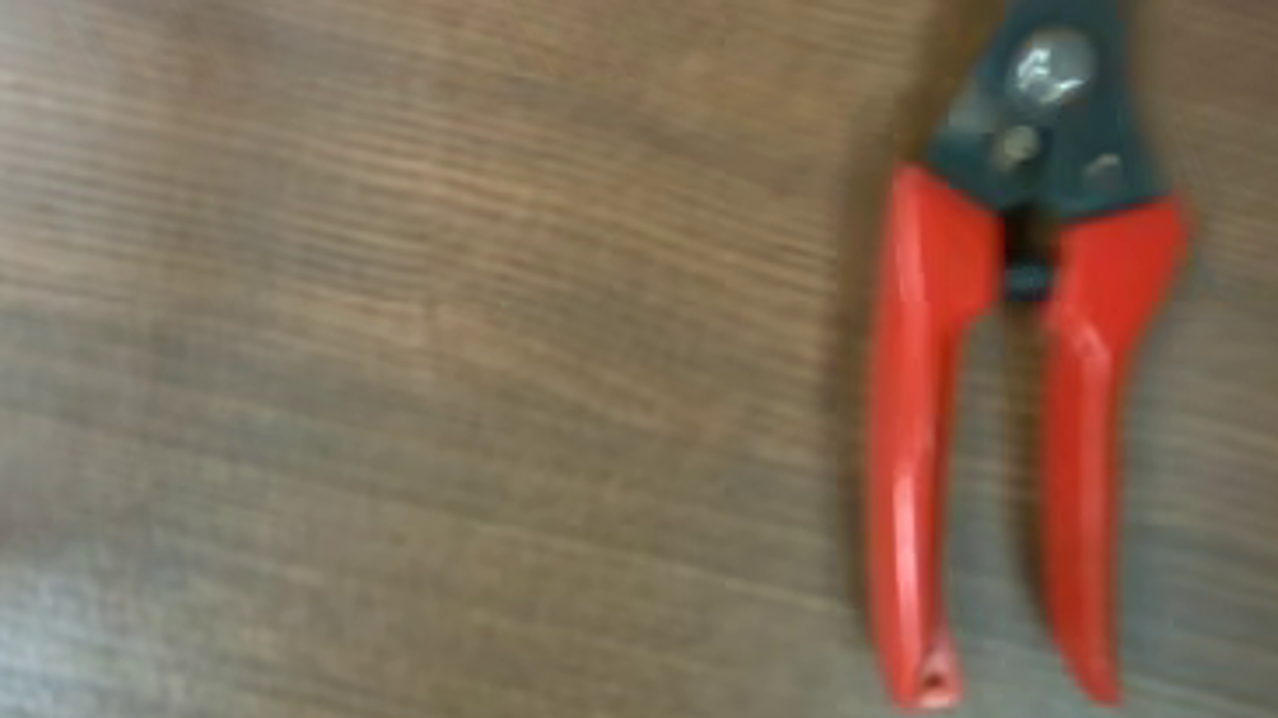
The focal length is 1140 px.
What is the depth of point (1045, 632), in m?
0.225
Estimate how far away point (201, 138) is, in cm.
19.5
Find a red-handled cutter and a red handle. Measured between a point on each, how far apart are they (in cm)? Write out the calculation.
Red-handled cutter: pixel (1031, 169), depth ≈ 19.1 cm
Red handle: pixel (1125, 250), depth ≈ 19.1 cm
Offset in the image plane ≈ 2.1 cm
Depth offset = 19.1 - 19.1 = 0.0 cm
Straight-line distance = √(offset in the image plane² + depth offset²) = √(2.1² + 0.0²) = 2.1 cm
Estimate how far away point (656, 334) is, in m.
0.207
